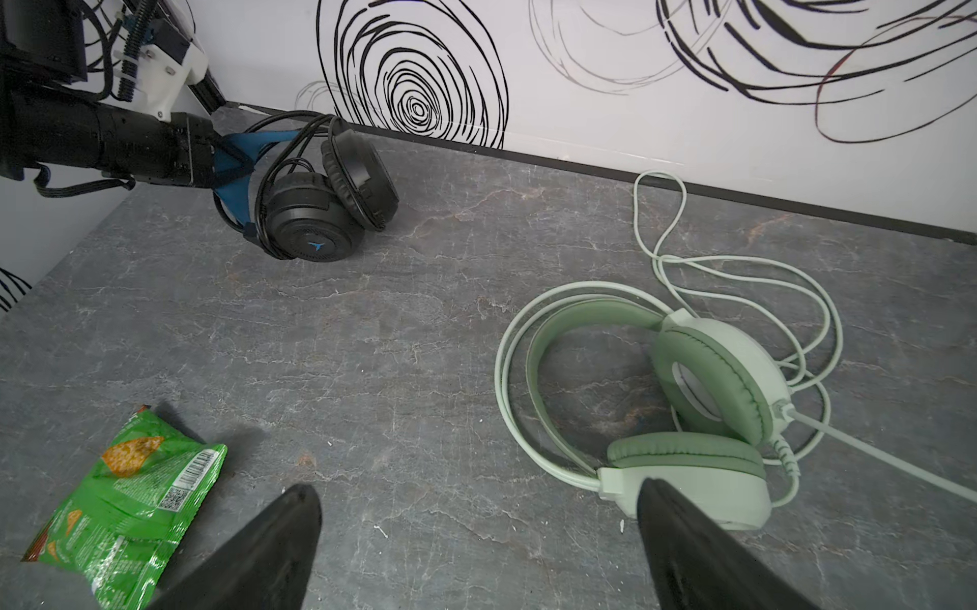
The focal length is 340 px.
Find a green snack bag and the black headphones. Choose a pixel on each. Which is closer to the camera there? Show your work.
Green snack bag: at (113, 532), depth ≈ 26.6 cm
Black headphones: at (313, 210), depth ≈ 38.5 cm
Comparison: 26.6 < 38.5
Closer: green snack bag
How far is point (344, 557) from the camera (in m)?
0.29
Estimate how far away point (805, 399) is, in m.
0.32
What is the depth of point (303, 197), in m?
0.38
